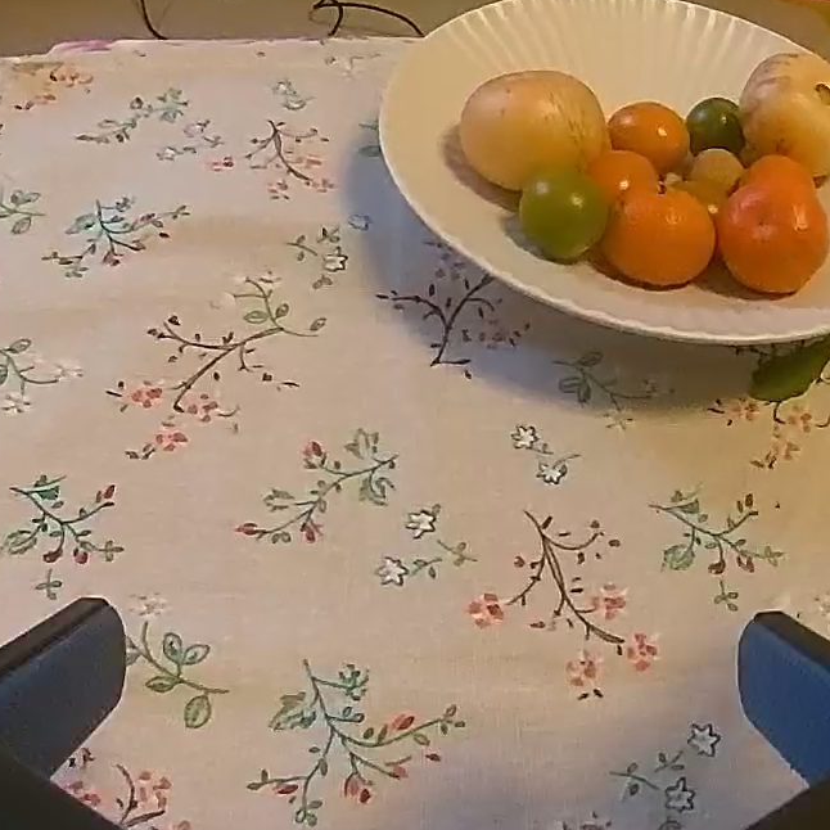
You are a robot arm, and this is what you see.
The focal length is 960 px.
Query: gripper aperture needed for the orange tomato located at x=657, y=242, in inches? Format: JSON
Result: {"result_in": 1.4}
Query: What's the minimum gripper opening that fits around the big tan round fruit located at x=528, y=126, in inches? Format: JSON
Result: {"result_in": 2.0}
